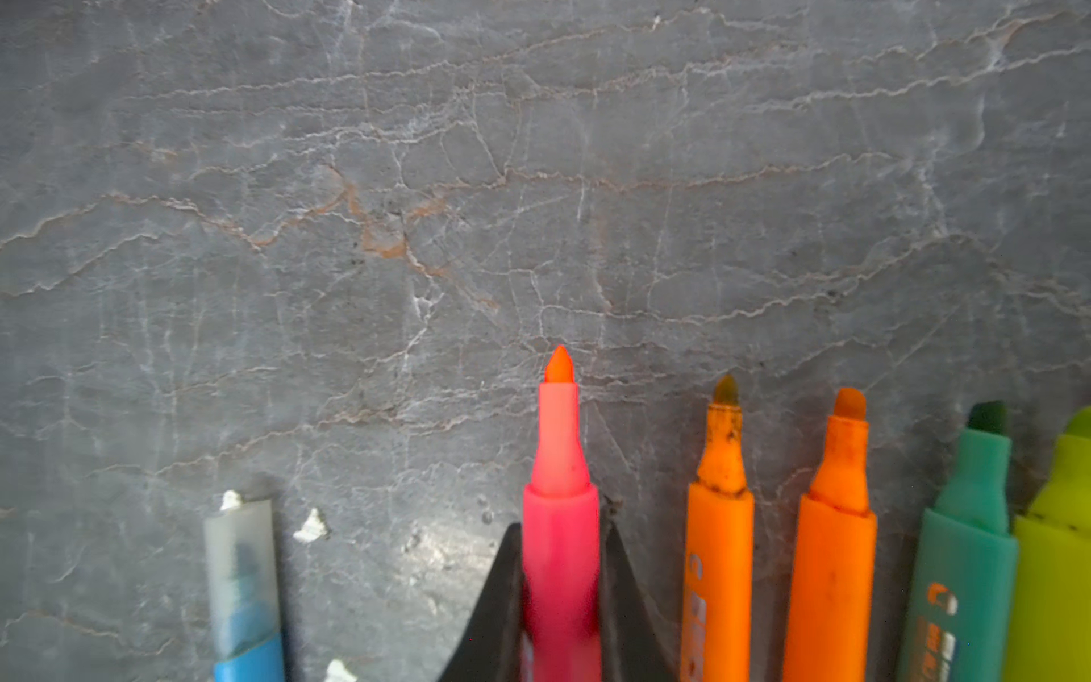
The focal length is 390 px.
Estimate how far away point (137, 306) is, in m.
0.135
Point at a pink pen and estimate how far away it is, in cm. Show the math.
Position in the image: (562, 657)
Endpoints: (523, 514), (598, 513)
Size in pixels = √((598 − 523)² + (514 − 513)²) = 75 px
Actual size ≈ 1.4 cm
Distance from the camera = focal length × actual size ÷ size in pixels = 390 × 1.4 ÷ 75 = 7.3 cm
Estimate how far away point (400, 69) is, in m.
0.127
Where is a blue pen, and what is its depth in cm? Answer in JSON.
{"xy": [240, 560], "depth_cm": 11.0}
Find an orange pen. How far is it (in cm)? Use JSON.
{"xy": [838, 527], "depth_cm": 8.8}
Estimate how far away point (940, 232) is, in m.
0.100
